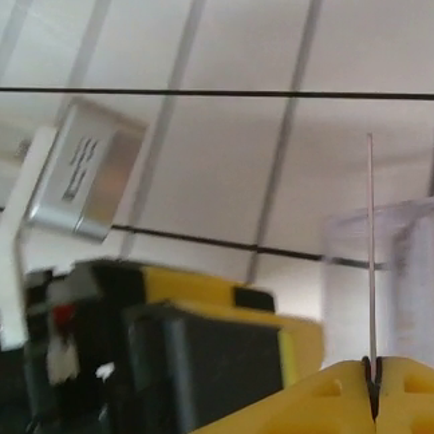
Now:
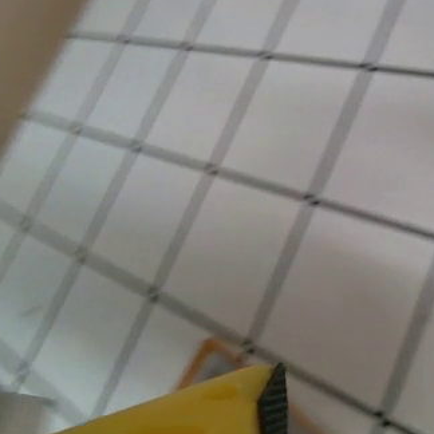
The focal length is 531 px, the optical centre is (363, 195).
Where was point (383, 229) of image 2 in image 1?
[199, 247]
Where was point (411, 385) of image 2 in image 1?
hidden
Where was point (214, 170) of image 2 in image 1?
hidden
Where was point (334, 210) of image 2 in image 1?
[153, 236]
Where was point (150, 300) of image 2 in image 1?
out of view
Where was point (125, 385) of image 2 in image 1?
out of view
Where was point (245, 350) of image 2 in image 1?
hidden
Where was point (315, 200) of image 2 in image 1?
[134, 229]
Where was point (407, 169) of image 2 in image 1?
[215, 186]
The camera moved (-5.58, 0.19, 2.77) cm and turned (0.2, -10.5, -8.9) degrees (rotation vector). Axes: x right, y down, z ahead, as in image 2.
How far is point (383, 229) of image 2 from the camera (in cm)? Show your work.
In image 1: (199, 247)
Lens distortion: small
With the camera's turn undone = (199, 247) rotated by (-0.2, 10.5, 8.9) degrees = (295, 229)
Disparity in x = 295 - 383 = -88 px
Pixels from centre = 295 - 363 = -68 px
Depth = (focal length × move right - pixels from centre × move ahead) / disparity = (531 × (-5.58) - (-68) × 2.77) / (-88) = (-2962.98 - (-188.36)) / (-88) = -2774.62 / (-88) = 31.5 cm
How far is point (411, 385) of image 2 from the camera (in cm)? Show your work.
In image 1: hidden, so can't triangulate
Depth ≈ 27.3 cm
